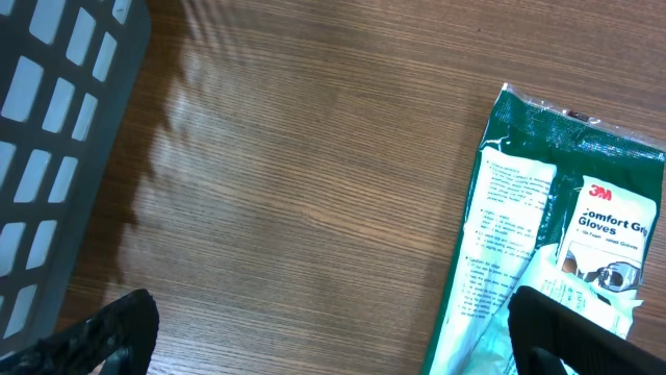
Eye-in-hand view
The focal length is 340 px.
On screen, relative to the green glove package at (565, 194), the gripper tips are lower.
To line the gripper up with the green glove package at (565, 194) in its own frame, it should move 16 cm right and 3 cm down.
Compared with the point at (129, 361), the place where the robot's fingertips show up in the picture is higher.
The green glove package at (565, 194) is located 21 cm from the end effector's fingertips.
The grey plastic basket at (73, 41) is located 18 cm from the end effector's fingertips.
